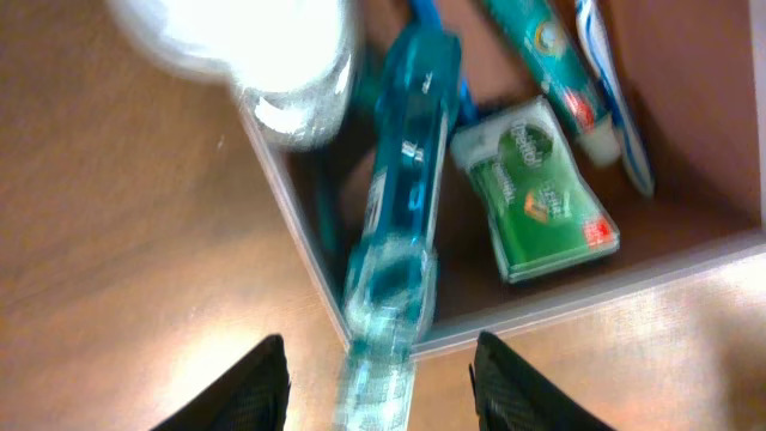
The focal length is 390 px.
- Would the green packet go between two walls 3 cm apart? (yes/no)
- No.
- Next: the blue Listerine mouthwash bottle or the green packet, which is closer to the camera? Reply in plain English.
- the blue Listerine mouthwash bottle
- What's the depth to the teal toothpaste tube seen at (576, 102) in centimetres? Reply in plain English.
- The camera is 22.0 cm from the teal toothpaste tube seen at (576, 102).
